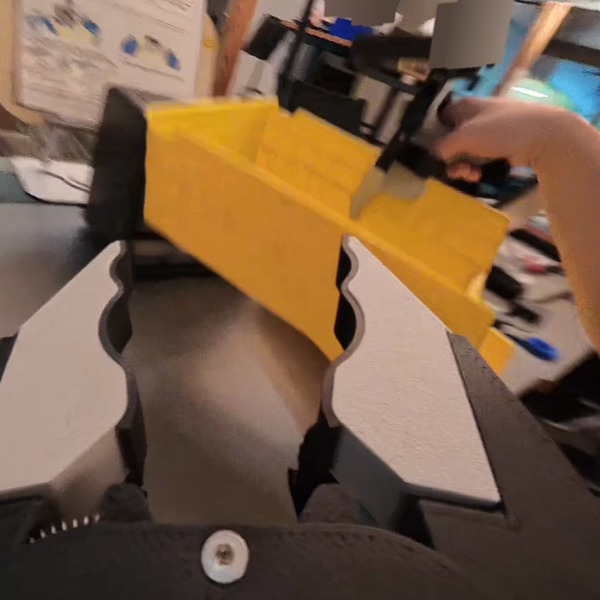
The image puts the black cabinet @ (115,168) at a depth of 0.463 m.
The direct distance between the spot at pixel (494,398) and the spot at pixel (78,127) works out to 0.647 m.
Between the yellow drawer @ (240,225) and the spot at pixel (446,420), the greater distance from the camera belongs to the yellow drawer @ (240,225).
